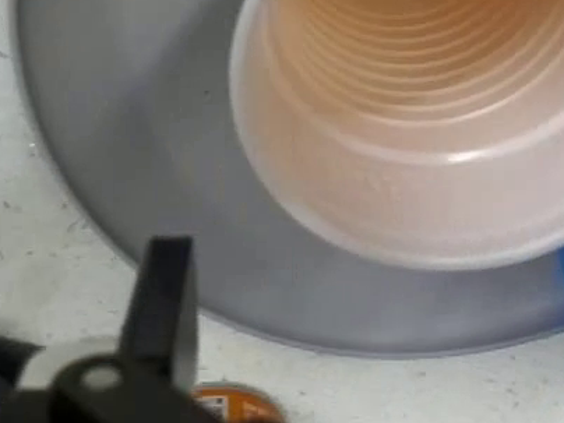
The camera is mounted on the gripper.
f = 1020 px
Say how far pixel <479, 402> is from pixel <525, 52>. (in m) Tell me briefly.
Estimated: 0.223 m.

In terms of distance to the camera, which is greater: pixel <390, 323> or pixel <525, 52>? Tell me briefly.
Pixel <390, 323> sits farther back.

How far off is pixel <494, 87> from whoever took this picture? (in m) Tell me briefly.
It's roughly 0.248 m from the lens.

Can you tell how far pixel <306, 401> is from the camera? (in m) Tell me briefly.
Roughly 0.426 m.

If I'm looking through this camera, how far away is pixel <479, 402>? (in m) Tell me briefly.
Close to 0.434 m.

